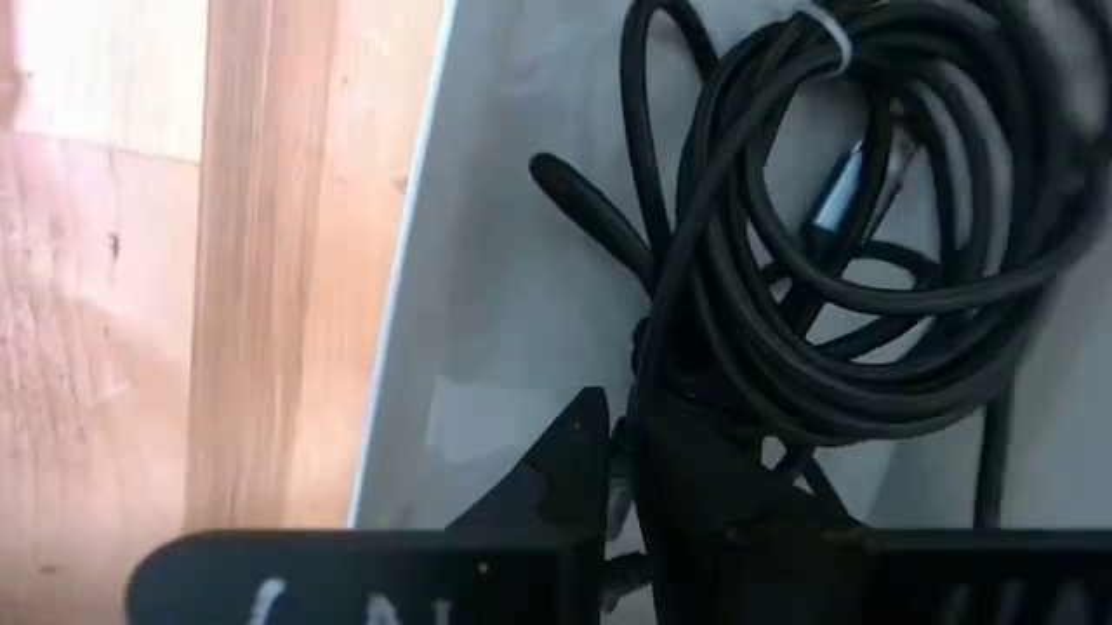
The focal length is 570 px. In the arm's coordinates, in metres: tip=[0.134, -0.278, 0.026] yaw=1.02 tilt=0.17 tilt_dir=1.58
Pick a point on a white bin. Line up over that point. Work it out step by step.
White bin: at (515, 304)
Where the gripper would land: (580, 357)
Offset right in the picture ≈ -0.016 m
Offset up in the picture ≈ 0.015 m
Picture right, in the arm's axes = (cos(yaw), sin(yaw)) = (cos(1.02), sin(1.02)) = (0.523, 0.852)
Picture up, in the arm's axes = (-sin(yaw), cos(yaw)) = (-0.852, 0.523)
Move = offset right * picture right + offset up * picture up = -0.016 * (0.523, 0.852) + 0.015 * (-0.852, 0.523) = (-0.021, -0.006) m
Goal = tip + move = (0.134, -0.278) + (-0.021, -0.006) = (0.113, -0.284) m
Distance to move = sqrt((-0.021)^2 + (-0.006)^2) = 0.022 m
Lined up before moving (within 0.02 m)? 0.022 >= 0.02, so no
